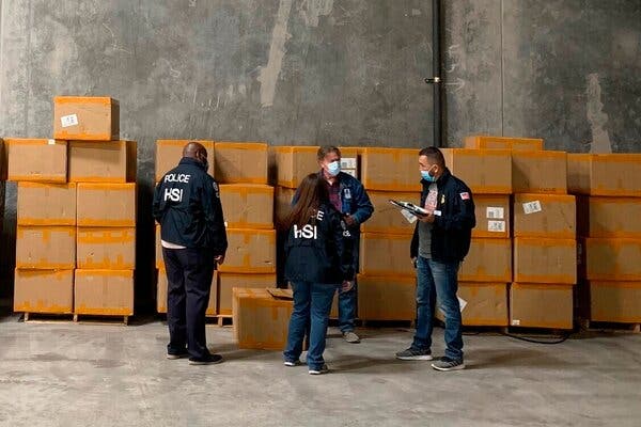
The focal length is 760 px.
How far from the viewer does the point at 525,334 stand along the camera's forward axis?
24.7ft

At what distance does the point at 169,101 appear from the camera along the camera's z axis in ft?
28.1

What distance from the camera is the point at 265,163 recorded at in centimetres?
766

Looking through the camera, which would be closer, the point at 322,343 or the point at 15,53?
the point at 322,343

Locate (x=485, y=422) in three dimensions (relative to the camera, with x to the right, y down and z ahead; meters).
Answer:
(1.00, 1.26, 4.59)

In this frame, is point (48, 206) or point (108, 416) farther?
point (48, 206)

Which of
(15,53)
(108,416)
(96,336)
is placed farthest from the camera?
(15,53)

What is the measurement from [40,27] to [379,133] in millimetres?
3992

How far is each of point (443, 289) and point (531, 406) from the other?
1.13 meters

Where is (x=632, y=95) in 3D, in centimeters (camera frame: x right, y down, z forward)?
(375, -142, 911)

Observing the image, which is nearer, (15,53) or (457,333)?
(457,333)

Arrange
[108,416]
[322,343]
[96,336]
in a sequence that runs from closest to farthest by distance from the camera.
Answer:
[108,416] → [322,343] → [96,336]

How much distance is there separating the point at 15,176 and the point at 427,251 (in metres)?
4.16

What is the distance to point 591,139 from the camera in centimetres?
904

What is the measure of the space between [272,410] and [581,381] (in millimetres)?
2439

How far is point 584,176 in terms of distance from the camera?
7828 mm

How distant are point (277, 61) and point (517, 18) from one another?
291cm

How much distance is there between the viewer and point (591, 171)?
7629mm

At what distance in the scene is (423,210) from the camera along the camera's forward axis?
5.69 meters

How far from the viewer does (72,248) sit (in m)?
7.43

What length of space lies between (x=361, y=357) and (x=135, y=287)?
2933mm

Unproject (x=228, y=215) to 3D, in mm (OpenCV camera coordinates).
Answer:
(-903, 16, 7414)

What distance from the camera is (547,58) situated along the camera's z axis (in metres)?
9.04
